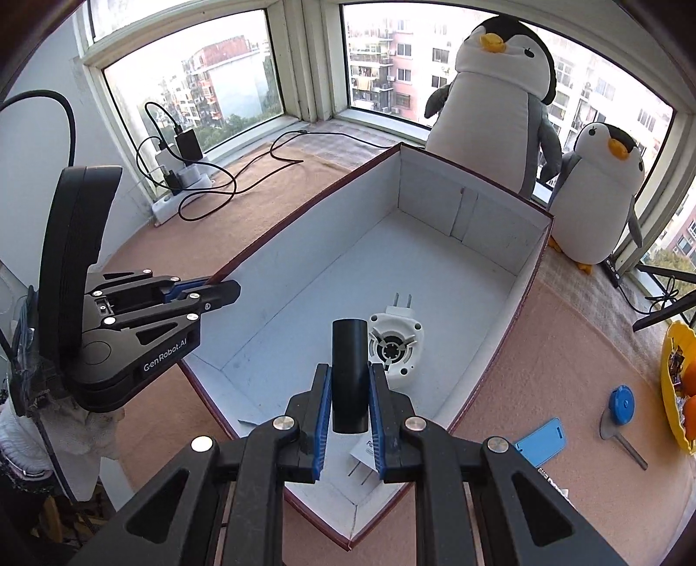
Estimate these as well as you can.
Q1. To slide the plug adapter until it touches the blue card seen at (x=540, y=441), which way, right or left, must the plug adapter be pushed as seen in the image?
A1. right

Q2. If rows were numbered upward starting from the bottom edge, which of the blue card seen at (x=540, y=441) or the plug adapter would be in a lower-numbered row?
A2. the blue card

Q3. Say the blue card seen at (x=540, y=441) is blown rightward. Does it drift toward the middle or the edge of the image?
A3. the edge

Q4. With a dark bar growing down from the image's top, would the blue card seen at (x=540, y=441) stay uncovered longer than the plug adapter?
A4. yes

